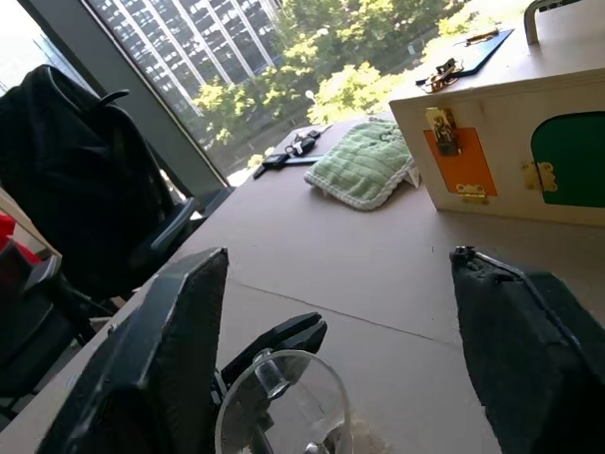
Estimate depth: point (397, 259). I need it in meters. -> 0.384 metres
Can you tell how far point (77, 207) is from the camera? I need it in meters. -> 0.881 metres
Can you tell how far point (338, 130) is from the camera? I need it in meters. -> 0.665 metres
